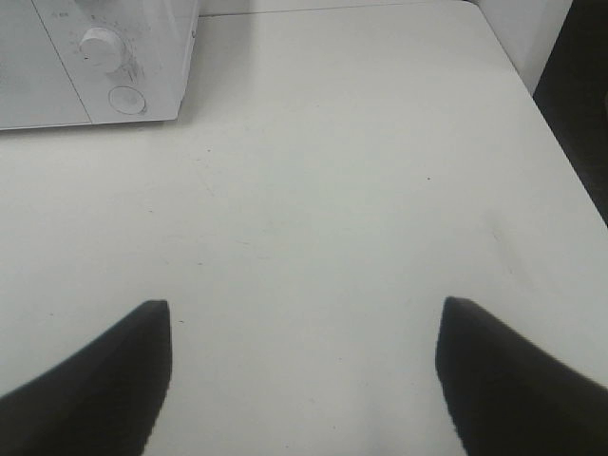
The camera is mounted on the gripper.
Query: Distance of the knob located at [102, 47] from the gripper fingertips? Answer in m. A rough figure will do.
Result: 0.40
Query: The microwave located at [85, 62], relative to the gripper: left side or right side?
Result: left
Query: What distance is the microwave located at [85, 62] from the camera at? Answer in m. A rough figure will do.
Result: 0.44
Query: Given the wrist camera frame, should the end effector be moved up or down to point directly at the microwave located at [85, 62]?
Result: up
